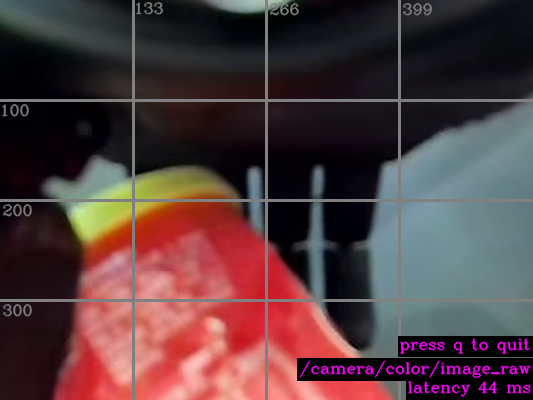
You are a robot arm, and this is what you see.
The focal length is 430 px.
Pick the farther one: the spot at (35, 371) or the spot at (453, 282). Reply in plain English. The spot at (453, 282) is the more distant one.
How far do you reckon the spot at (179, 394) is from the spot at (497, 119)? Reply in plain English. approx 9.0 in
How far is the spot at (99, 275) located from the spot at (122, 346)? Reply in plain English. Just about 0.6 in.
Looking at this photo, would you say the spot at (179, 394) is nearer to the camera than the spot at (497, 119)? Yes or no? yes
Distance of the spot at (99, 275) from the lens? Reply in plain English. 3.3 in or so.
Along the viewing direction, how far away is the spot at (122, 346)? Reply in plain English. I'd estimate 3.2 in.
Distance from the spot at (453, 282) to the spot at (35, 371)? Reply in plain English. roughly 8.5 in
